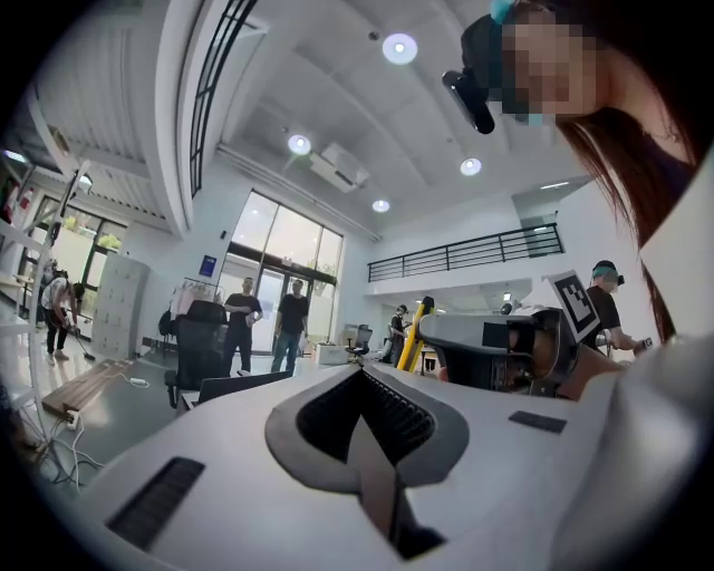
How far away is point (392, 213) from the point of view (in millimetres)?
6802

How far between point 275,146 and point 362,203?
150.55 inches

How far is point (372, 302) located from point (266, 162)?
621.7cm

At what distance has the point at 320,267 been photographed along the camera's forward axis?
222.74 inches

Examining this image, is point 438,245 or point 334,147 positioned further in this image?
point 438,245

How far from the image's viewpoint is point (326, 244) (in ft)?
19.425

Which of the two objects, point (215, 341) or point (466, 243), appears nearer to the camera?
point (215, 341)

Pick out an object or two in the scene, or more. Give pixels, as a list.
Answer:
- knife [414,335]

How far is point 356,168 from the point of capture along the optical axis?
4216 millimetres

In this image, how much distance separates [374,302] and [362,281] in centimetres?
110.3

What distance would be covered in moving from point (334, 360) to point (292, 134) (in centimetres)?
665.8

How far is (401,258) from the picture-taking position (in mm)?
5966

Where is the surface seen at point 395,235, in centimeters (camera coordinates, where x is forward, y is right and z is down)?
(646.6, 146.3, -190.5)

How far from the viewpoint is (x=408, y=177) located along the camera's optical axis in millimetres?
5154

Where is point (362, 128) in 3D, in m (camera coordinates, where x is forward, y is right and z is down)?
(3.661, 0.092, -4.275)

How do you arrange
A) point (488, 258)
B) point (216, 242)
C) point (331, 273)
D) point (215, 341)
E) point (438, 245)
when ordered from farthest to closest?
point (331, 273) > point (438, 245) > point (488, 258) > point (216, 242) > point (215, 341)

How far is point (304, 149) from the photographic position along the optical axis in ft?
10.956

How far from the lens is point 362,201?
641.7 centimetres
